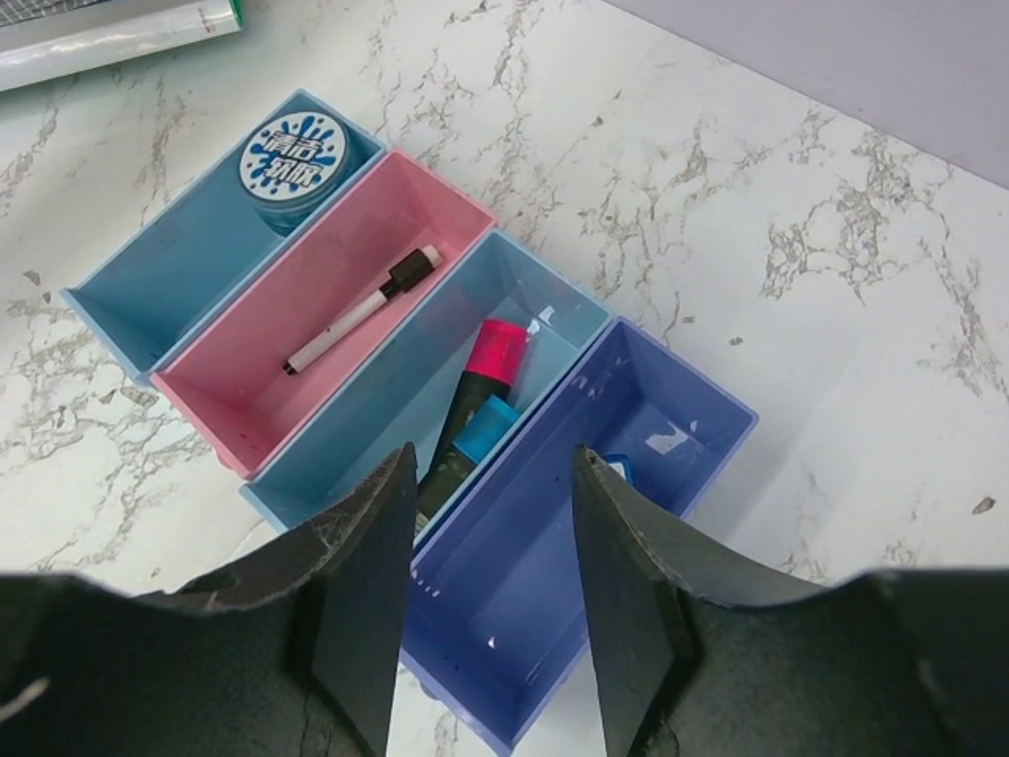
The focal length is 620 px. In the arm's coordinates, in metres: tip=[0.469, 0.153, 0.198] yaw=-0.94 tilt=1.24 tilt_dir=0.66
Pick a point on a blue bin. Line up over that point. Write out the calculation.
Blue bin: pixel (495, 634)
Spot straight below the gripper: (525, 545)
Gap right in the image ≈ -0.014 m
Gap up in the image ≈ -0.042 m
Image right, in the arm's axes = (cos(yaw), sin(yaw)) = (cos(-0.94), sin(-0.94)) = (0.590, -0.808)
Image up, in the arm's axes = (-sin(yaw), cos(yaw)) = (0.808, 0.590)
Move = gap right · image right + gap up · image up = -0.014 · (0.590, -0.808) + (-0.042) · (0.808, 0.590) = (-0.042, -0.013) m
Target = tip + move = (0.469, 0.153) + (-0.042, -0.013) = (0.427, 0.140) m
Length of the move = √((-0.042)² + (-0.013)²) = 0.044 m
Lined up before the move (within 0.02 m)? 0.044 ≥ 0.02, so no
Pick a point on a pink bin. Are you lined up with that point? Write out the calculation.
Pink bin: pixel (229, 385)
Spot straight below the gripper: (525, 545)
Gap right in the image ≈ -0.156 m
Gap up in the image ≈ 0.083 m
Image right, in the arm's axes = (cos(yaw), sin(yaw)) = (cos(-0.94), sin(-0.94)) = (0.590, -0.808)
Image up, in the arm's axes = (-sin(yaw), cos(yaw)) = (0.808, 0.590)
Move = gap right · image right + gap up · image up = -0.156 · (0.590, -0.808) + 0.083 · (0.808, 0.590) = (-0.025, 0.175) m
Target = tip + move = (0.469, 0.153) + (-0.025, 0.175) = (0.444, 0.328) m
Length of the move = √((-0.025)² + 0.175²) = 0.177 m
Lined up (within 0.02 m)? 0.177 ≥ 0.02, so no
